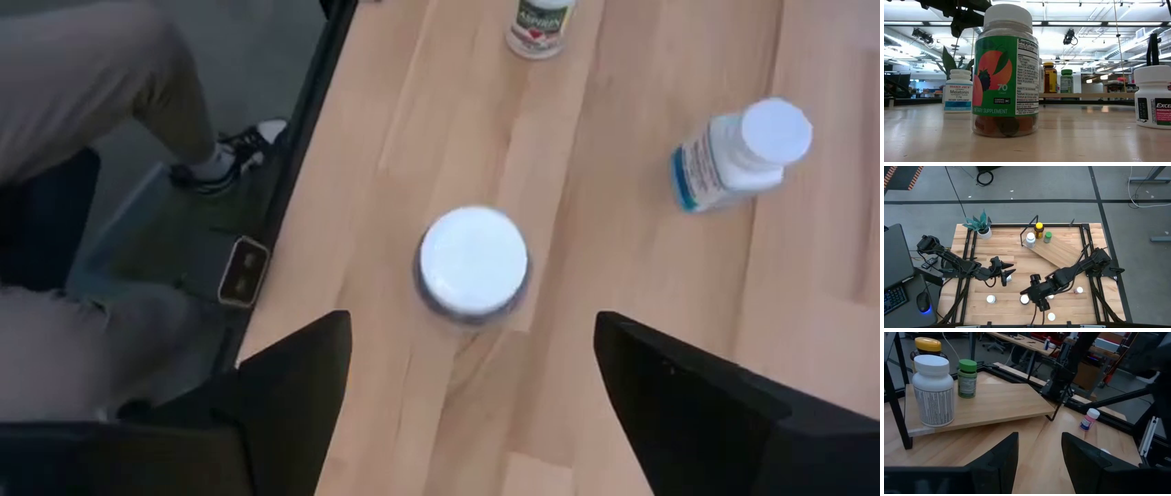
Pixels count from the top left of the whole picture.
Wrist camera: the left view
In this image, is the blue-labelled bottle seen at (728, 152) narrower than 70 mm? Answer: Yes
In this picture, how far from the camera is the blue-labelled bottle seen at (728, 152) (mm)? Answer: 261 mm
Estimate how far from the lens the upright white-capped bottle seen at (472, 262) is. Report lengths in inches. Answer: 8.0 in
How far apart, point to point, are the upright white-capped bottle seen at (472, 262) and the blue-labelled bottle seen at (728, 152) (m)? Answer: 0.178 m
